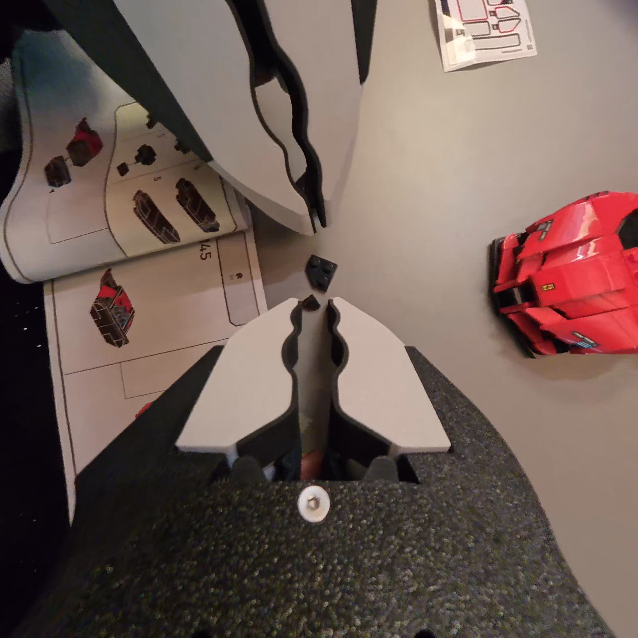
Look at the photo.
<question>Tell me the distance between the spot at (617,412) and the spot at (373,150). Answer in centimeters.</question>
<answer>18.5 cm</answer>
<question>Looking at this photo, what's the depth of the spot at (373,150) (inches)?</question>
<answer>6.2 in</answer>
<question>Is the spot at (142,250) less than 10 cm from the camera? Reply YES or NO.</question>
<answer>NO</answer>
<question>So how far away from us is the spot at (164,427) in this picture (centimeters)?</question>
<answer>6.7 cm</answer>
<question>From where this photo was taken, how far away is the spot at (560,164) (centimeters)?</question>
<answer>14.7 cm</answer>
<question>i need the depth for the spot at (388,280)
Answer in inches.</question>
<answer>5.8 in</answer>
